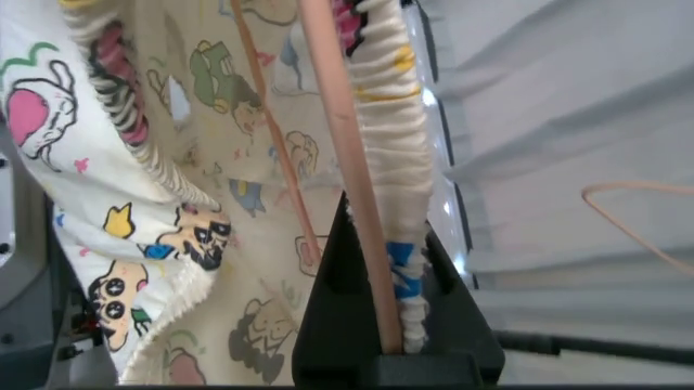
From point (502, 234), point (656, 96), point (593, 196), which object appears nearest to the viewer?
point (656, 96)

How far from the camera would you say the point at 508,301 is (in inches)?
50.40

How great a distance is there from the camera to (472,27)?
1.490 m

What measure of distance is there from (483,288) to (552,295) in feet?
0.973

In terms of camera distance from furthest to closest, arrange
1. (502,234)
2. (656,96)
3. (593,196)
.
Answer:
(502,234), (593,196), (656,96)

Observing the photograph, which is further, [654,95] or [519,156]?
[519,156]

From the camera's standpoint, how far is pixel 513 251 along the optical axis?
53.55 inches

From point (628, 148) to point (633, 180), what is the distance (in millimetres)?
97

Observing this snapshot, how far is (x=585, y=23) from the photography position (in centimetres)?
111.2

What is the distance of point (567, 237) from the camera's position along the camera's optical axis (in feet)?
3.955

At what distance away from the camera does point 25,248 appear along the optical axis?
23.8cm

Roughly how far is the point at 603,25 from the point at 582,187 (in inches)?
20.06

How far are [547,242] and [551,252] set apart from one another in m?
0.051

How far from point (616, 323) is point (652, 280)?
0.170m

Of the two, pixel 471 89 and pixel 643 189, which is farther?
pixel 471 89

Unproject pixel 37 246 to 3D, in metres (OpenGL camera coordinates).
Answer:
(-0.216, -0.036, -0.243)

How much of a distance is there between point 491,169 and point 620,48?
1.828 ft

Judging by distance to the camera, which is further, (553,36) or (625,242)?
(553,36)

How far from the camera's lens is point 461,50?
5.043 feet

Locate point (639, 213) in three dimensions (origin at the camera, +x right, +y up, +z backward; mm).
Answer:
(870, -56, -1027)

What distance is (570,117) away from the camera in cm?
115.1

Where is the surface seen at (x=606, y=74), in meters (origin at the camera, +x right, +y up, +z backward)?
(0.800, 0.370, -1.061)

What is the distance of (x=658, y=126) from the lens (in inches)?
38.23
